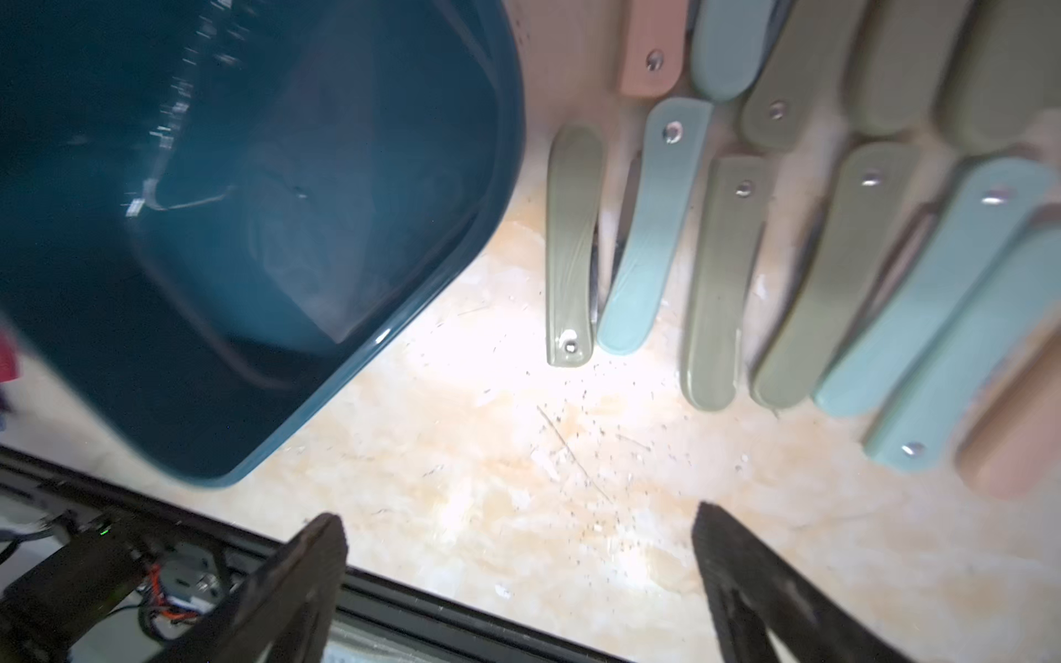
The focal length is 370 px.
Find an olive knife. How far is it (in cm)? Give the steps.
Pixel: (567, 247)
Opposite edges: (545, 244), (593, 247)
Apparent size = sqrt((593 - 545)**2 + (247 - 244)**2) = 48 px
Real size ~ 2.1 cm
Depth = focal length * real size / apparent size = 370 * 2.1 / 48 = 16.2 cm
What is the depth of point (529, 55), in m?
0.142
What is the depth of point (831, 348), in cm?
15.4
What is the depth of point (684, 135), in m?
0.134
